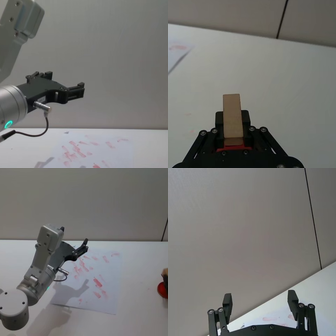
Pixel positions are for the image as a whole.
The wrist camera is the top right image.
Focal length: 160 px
[request] Estimate the stamp at (232, 113)'s real width, not how big it looks in the image. Use centimetres.
[reply] 1.7 centimeters
[request] What's the end-to-end length of the stamp at (232, 113) in centimetres?
[reply] 4.8 centimeters
[request] What distance is the stamp at (232, 113) from the camera at in centimetres?
[reply] 15.6 centimeters
